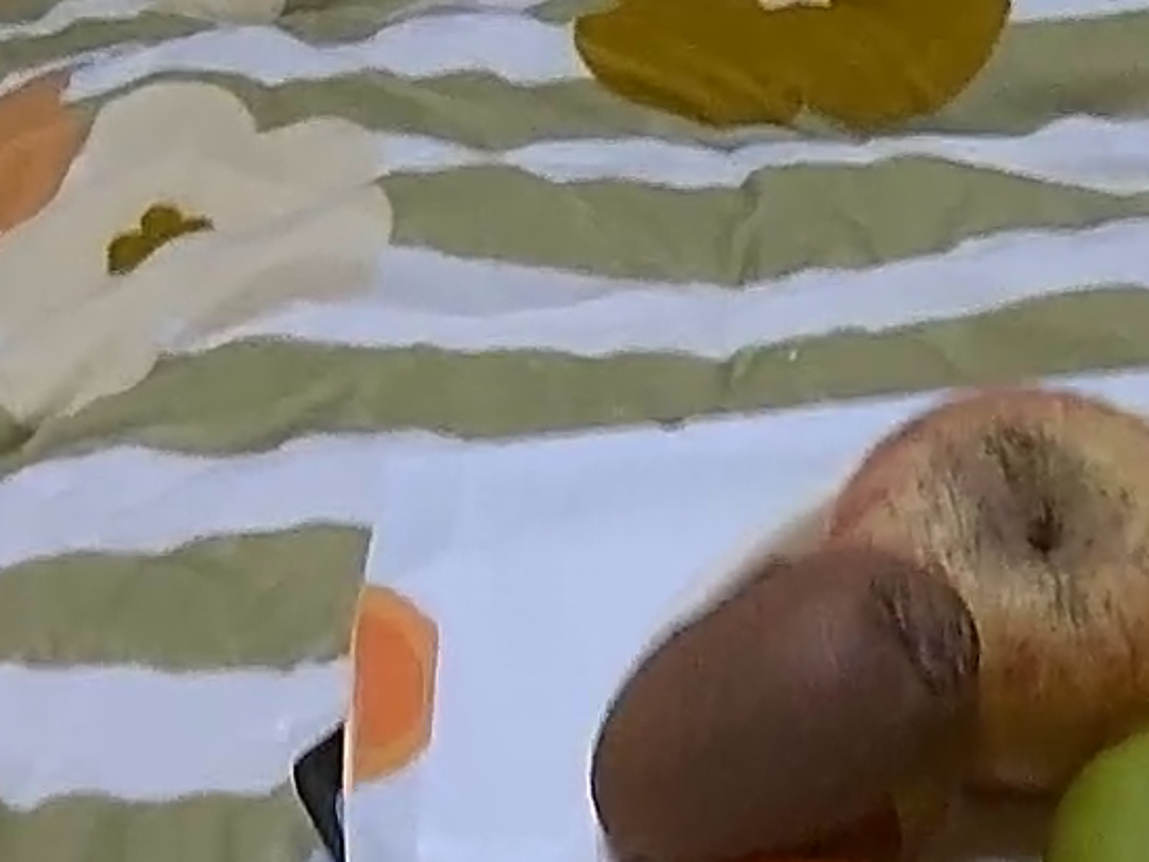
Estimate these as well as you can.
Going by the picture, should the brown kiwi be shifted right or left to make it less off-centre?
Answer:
Left.
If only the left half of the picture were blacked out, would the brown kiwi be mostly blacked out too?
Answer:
No.
